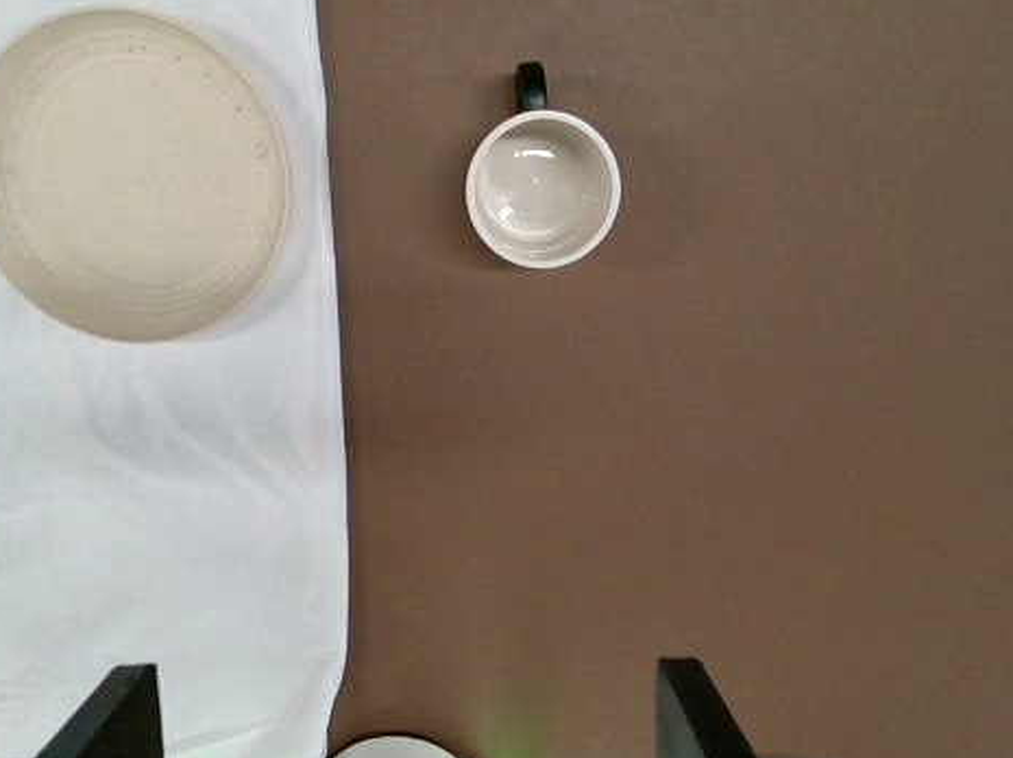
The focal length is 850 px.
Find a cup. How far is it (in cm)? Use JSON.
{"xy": [543, 170], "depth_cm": 59.0}
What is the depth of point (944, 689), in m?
0.70
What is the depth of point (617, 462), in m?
0.65
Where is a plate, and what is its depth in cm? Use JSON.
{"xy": [123, 157], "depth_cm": 58.6}
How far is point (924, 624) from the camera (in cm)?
68.7
